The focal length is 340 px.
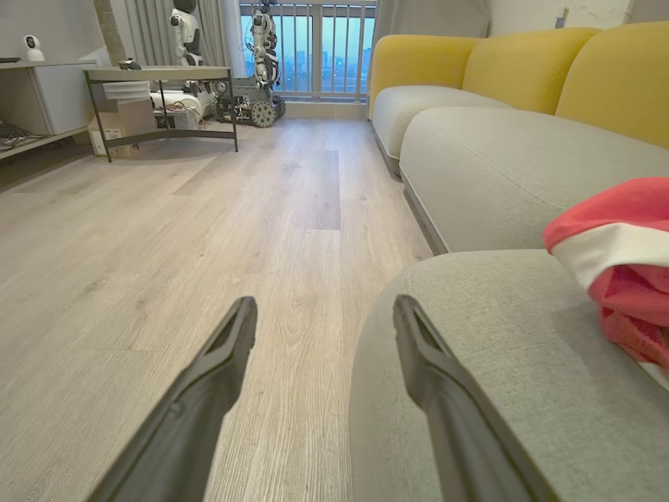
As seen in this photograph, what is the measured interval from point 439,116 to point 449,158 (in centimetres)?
38.7

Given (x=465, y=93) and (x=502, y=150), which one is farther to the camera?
(x=465, y=93)

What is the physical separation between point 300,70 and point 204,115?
1.162 metres

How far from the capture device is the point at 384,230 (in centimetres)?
125.2

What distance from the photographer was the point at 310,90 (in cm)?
370.3

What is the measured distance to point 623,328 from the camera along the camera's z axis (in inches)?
9.02

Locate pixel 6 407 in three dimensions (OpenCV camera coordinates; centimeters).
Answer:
(-58.2, 27.8, 58.3)

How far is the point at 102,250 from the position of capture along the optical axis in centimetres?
107.7

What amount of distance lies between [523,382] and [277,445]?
0.449m

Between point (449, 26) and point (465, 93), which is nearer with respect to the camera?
point (465, 93)

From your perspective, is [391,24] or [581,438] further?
[391,24]

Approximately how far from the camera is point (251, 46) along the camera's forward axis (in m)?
3.079

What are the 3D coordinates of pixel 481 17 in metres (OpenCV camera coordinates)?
(1.212, -1.918, 2.886)

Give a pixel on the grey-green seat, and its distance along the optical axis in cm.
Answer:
(503, 362), 24.4 cm

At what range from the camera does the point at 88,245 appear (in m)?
1.099

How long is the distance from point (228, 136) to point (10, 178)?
1.155 metres

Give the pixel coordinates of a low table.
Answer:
(162, 77)

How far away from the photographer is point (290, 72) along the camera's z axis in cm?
362.7

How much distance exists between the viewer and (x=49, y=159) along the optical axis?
2.000 m
